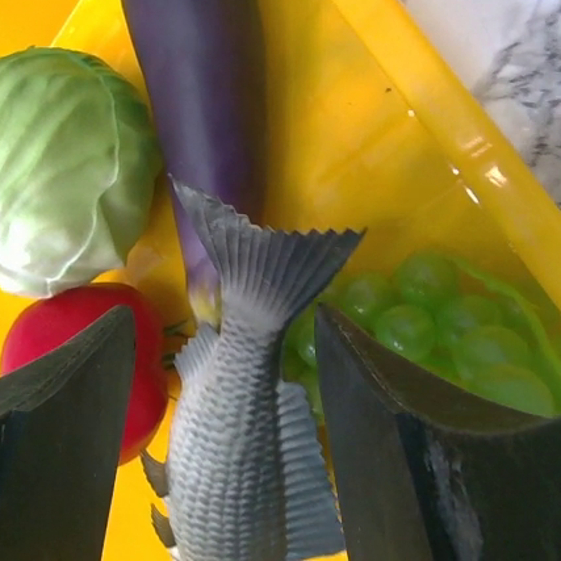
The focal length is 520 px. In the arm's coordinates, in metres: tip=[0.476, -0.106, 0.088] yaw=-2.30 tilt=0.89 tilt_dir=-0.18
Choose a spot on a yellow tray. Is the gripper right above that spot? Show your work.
Yellow tray: at (385, 146)
Where the gripper would land: (244, 307)
Error right in the picture ≈ 0.026 m
Error up in the picture ≈ 0.050 m
Picture right, in the arm's axes = (cos(yaw), sin(yaw)) = (cos(-2.30), sin(-2.30)) = (-0.666, -0.746)
Picture up, in the arm's axes = (-sin(yaw), cos(yaw)) = (0.746, -0.666)
Move = error right × picture right + error up × picture up = 0.026 × (-0.666, -0.746) + 0.050 × (0.746, -0.666) = (0.020, -0.053) m
Goal = tip + move = (0.476, -0.106) + (0.020, -0.053) = (0.496, -0.159) m
Distance to move = √(0.020² + (-0.053)²) = 0.057 m
Lined up (within 0.02 m)? 0.057 ≥ 0.02, so no
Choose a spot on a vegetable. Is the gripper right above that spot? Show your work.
Vegetable: at (37, 157)
Where the gripper would land: (244, 307)
Error right in the picture ≈ -0.070 m
Error up in the picture ≈ 0.048 m
Picture right, in the arm's axes = (cos(yaw), sin(yaw)) = (cos(-2.30), sin(-2.30)) = (-0.666, -0.746)
Picture up, in the arm's axes = (-sin(yaw), cos(yaw)) = (0.746, -0.666)
Move = error right × picture right + error up × picture up = -0.070 × (-0.666, -0.746) + 0.048 × (0.746, -0.666) = (0.082, 0.020) m
Goal = tip + move = (0.476, -0.106) + (0.082, 0.020) = (0.558, -0.086) m
Distance to move = √(0.082² + 0.020²) = 0.084 m
Lined up (within 0.02 m)? 0.084 ≥ 0.02, so no
